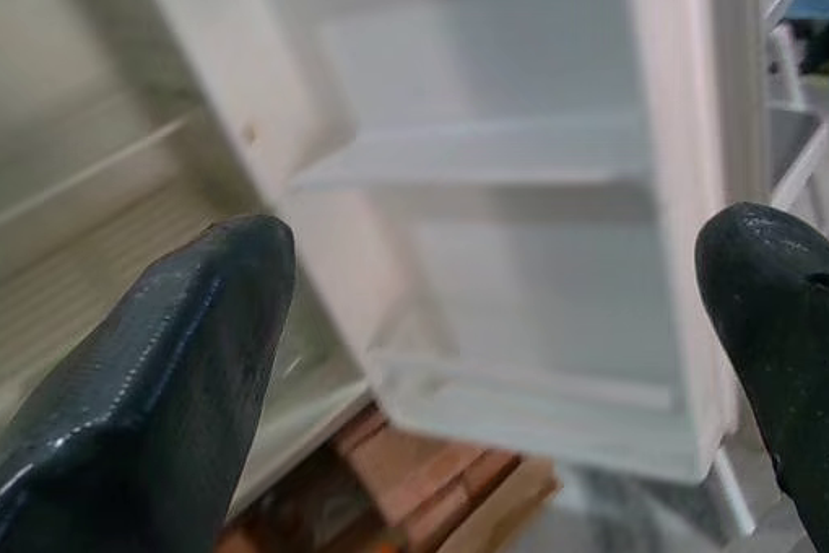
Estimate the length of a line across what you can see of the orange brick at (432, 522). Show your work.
Actual size ≈ 9.3 cm
Edges: (410, 545), (464, 491)
Size in the image = √((464 - 410)² + (545 - 491)²) = 76 px
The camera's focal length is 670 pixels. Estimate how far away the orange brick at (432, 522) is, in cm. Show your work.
Distance = focal length × actual size / size in the image = 670 × 9.3 / 76 = 82.0 cm
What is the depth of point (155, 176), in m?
0.937
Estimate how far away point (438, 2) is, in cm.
47.8
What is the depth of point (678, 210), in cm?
42.6
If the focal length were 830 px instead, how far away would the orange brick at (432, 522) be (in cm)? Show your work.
Distance = focal length × actual size / size in the image = 830 × 9.3 / 76 = 101.6 cm
